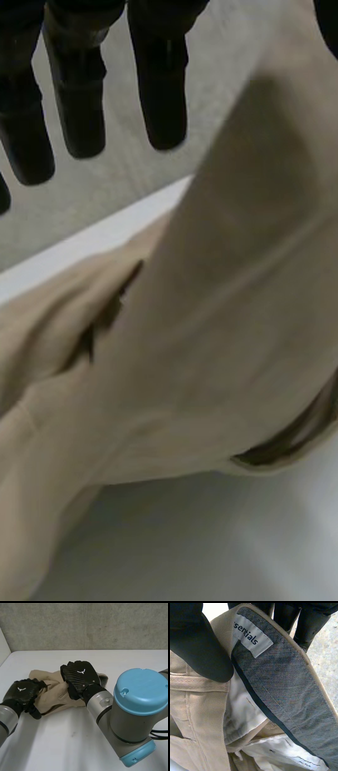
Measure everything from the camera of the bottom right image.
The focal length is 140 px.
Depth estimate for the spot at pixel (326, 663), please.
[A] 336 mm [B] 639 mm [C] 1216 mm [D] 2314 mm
[B]
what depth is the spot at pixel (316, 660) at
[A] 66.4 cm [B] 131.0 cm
[A]
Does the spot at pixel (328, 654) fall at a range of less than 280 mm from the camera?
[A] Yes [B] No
[B]
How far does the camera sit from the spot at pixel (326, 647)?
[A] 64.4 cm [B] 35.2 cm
[A]
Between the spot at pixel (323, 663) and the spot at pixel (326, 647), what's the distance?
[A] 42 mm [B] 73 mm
[B]
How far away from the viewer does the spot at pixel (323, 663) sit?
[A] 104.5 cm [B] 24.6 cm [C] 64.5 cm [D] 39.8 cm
[C]
